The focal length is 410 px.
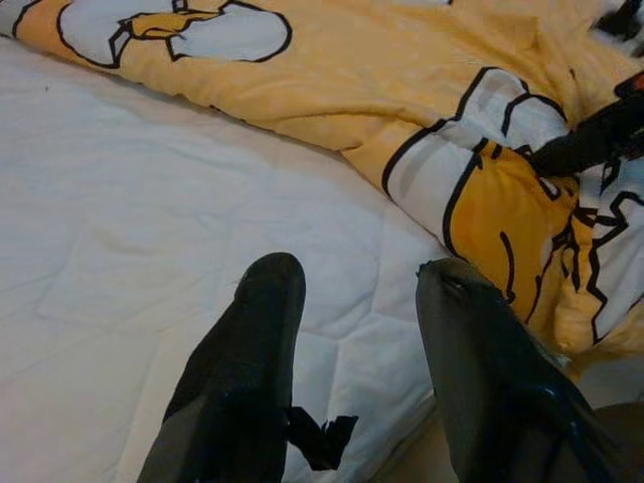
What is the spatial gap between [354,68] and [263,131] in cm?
10.9

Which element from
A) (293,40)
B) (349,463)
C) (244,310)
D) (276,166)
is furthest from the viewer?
(293,40)

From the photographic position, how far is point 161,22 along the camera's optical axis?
1.426ft

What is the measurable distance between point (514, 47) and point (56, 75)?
0.506 m

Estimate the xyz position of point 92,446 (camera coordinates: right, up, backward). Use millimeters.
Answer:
(-141, -121, -247)

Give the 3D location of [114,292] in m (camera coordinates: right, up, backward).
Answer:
(-0.155, -0.035, -0.299)

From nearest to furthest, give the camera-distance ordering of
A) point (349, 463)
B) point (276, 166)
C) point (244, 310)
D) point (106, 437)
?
1. point (244, 310)
2. point (106, 437)
3. point (349, 463)
4. point (276, 166)

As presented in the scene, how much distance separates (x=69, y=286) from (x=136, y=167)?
124 mm

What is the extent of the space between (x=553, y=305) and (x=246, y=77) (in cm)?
34.4

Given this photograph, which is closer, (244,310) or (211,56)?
(244,310)

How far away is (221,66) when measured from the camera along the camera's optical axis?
385 millimetres

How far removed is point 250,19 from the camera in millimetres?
443

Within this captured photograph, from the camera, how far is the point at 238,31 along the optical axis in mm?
430

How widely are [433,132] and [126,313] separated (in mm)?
268

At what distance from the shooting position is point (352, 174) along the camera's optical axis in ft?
1.164

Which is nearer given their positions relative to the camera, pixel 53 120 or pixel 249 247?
pixel 249 247

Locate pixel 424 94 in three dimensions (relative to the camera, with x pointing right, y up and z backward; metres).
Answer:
(0.092, 0.141, -0.380)

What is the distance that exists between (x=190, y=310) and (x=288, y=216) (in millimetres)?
104

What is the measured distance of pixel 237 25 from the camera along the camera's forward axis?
437 mm

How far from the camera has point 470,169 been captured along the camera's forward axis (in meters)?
0.316

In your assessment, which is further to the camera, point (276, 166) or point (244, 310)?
point (276, 166)

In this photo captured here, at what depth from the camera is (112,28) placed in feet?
1.427

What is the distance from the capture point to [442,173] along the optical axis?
0.315 meters
